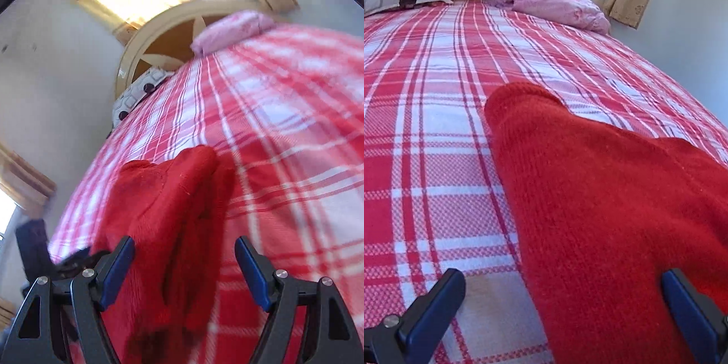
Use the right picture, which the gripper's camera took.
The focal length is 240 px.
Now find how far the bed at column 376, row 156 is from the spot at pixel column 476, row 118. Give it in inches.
The real-world distance between the spot at pixel column 476, row 118 and the bed at column 376, row 156 is approximately 3.9in.
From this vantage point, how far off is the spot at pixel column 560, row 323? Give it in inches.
Relative to the camera, the spot at pixel column 560, row 323 sits at a depth of 3.3in.
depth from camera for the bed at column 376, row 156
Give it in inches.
The distance from the camera to the bed at column 376, row 156 is 5.7in.
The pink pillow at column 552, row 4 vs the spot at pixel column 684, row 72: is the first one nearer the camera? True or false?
true
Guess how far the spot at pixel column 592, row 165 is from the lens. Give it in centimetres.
The distance from the camera to the spot at pixel column 592, row 165 is 13.2cm.
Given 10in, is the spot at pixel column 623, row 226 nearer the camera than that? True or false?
true
